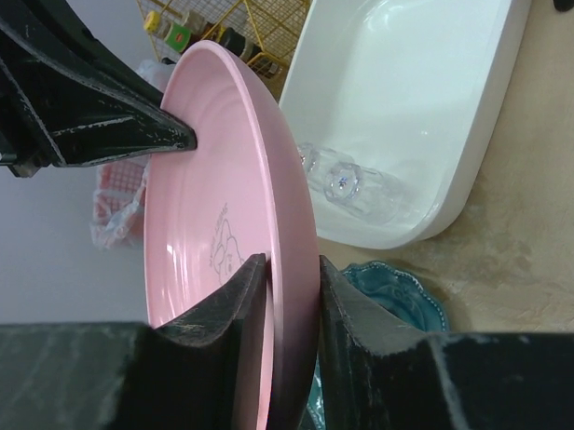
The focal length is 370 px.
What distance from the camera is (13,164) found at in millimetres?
204

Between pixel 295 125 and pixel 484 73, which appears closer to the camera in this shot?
pixel 484 73

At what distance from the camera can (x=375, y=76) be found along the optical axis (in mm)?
482

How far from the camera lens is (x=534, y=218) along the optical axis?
12.10 inches

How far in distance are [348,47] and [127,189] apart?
418 millimetres

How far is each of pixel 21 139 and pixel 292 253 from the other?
7.55 inches

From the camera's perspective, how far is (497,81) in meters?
0.303

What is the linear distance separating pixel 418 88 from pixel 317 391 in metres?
0.372

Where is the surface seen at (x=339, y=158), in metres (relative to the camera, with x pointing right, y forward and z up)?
(0.067, 0.465, 0.071)

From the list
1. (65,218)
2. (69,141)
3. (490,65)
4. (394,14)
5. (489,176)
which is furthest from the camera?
(65,218)

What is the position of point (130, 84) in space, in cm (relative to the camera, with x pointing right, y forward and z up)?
(-8.9, 20.9, 7.4)

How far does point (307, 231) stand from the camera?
0.110 m

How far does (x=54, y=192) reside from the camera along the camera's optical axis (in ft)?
2.225

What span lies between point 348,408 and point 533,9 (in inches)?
16.81

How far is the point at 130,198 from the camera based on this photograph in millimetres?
619

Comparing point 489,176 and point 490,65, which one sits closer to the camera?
point 490,65

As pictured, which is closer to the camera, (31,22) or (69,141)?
(31,22)

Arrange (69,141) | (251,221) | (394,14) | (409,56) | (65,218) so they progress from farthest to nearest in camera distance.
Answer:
(65,218) > (394,14) > (409,56) > (69,141) > (251,221)

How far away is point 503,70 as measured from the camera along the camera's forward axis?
12.06 inches

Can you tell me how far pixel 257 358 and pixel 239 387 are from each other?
0.033 meters

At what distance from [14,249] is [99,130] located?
0.571 m

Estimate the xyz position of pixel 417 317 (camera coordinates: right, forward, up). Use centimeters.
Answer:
(12.8, 35.5, -10.1)

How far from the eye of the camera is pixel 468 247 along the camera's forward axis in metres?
0.346
